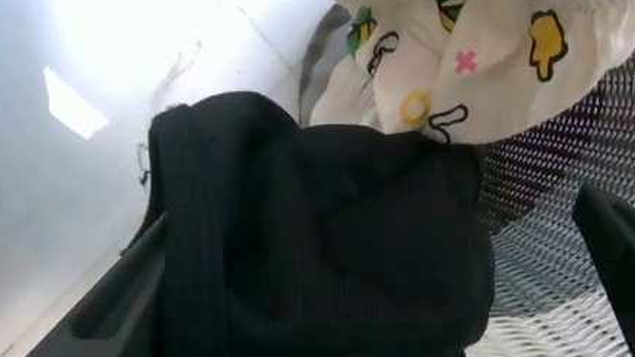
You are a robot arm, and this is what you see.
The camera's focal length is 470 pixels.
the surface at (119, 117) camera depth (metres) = 0.623
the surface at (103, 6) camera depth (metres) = 0.590
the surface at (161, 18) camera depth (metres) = 0.611
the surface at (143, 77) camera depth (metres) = 0.621
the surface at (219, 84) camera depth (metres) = 0.649
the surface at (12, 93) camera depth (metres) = 0.580
